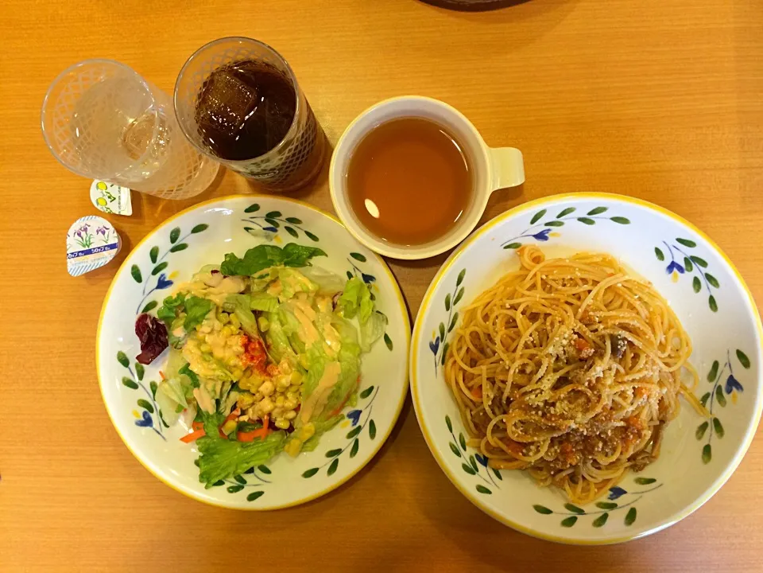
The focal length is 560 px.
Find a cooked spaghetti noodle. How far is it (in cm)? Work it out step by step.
Pixel: (569, 372)
Edge pixels: (476, 301), (660, 442)
Apparent span = √((660 - 476)² + (442 - 301)²) = 232 px
Real span ≈ 14.1 cm
Distance from the camera = focal length × real span / apparent span = 560 × 14.1 / 232 = 34.0 cm
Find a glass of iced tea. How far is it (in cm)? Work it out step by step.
Pixel: (249, 114)
Edge pixels: (194, 53), (310, 179)
Apparent span = √((310 - 194)² + (179 - 53)²) = 171 px
Real span ≈ 10.3 cm
Distance from the camera = focal length × real span / apparent span = 560 × 10.3 / 171 = 33.7 cm
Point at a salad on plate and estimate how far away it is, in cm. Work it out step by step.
Pixel: (259, 355)
Edge pixels: (166, 424), (359, 278)
Apparent span = √((359 - 166)² + (424 - 278)²) = 242 px
Real span ≈ 16.0 cm
Distance from the camera = focal length × real span / apparent span = 560 × 16.0 / 242 = 37.0 cm
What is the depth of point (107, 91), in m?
0.366
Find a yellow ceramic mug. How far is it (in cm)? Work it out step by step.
Pixel: (474, 148)
Edge pixels: (329, 177), (523, 165)
Apparent span = √((523 - 329)² + (177 - 165)²) = 194 px
Real span ≈ 11.5 cm
Distance from the camera = focal length × real span / apparent span = 560 × 11.5 / 194 = 33.2 cm
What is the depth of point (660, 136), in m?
0.369
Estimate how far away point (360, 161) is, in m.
0.353
